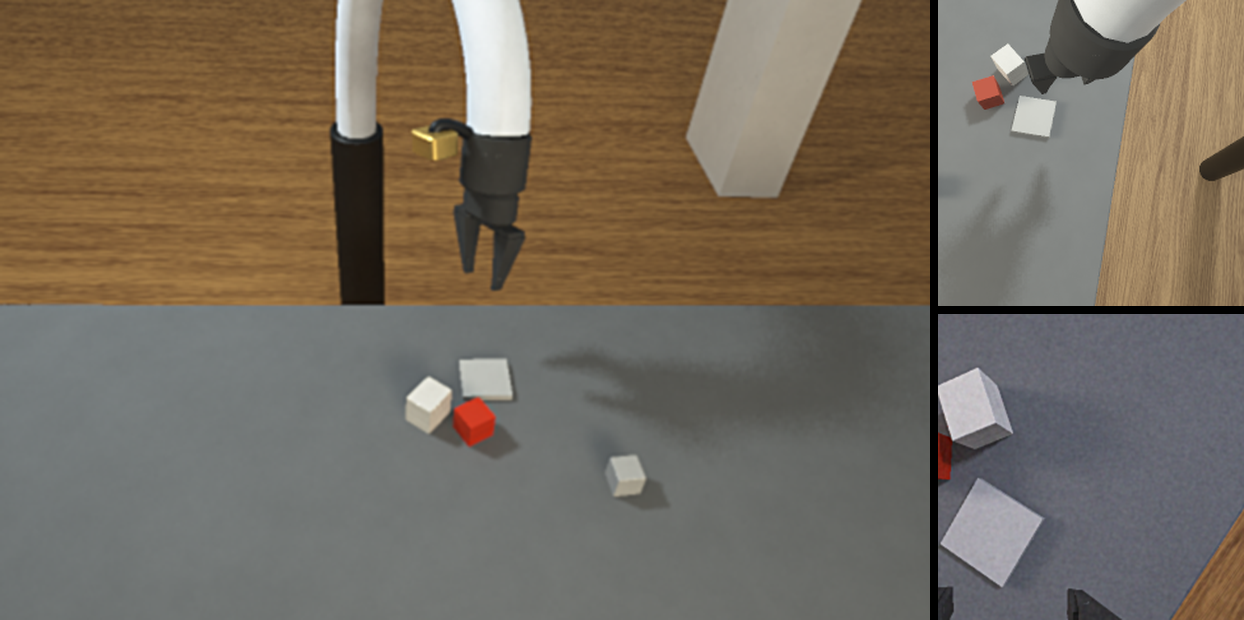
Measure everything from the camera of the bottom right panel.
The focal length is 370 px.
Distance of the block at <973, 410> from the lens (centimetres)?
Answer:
It's 23.5 cm away.
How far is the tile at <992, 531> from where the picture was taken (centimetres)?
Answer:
It's roughly 25.6 cm from the lens.
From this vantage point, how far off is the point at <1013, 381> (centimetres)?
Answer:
27.5 cm, roughly.
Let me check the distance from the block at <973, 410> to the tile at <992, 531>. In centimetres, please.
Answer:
8.6 cm or so.
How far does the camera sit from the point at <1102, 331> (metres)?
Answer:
The point at <1102, 331> sits about 0.272 m away.
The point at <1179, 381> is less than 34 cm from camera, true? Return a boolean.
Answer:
true
